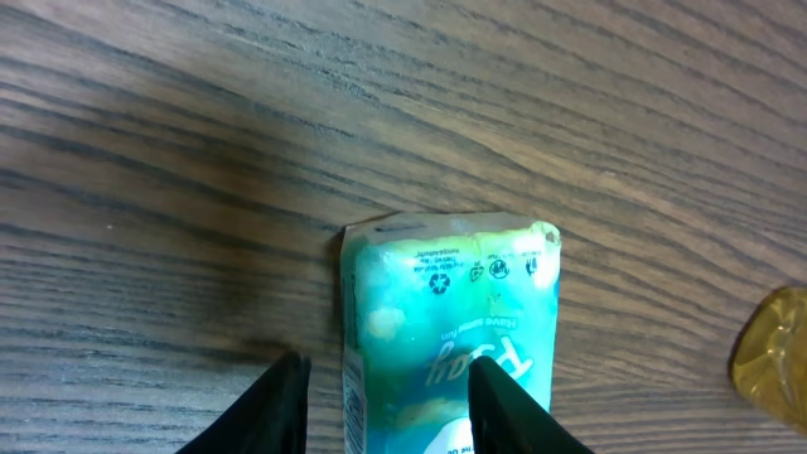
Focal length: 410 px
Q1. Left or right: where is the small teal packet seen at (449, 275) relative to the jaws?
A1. For the small teal packet seen at (449, 275), it's right.

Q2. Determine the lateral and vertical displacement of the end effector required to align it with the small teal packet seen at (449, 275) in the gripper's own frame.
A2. In gripper coordinates, pointing the fingers straight at the small teal packet seen at (449, 275) calls for a shift of 1.1 cm to the right and 2.4 cm up.

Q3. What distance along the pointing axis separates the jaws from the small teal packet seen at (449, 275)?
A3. Looks like 0.6 cm.

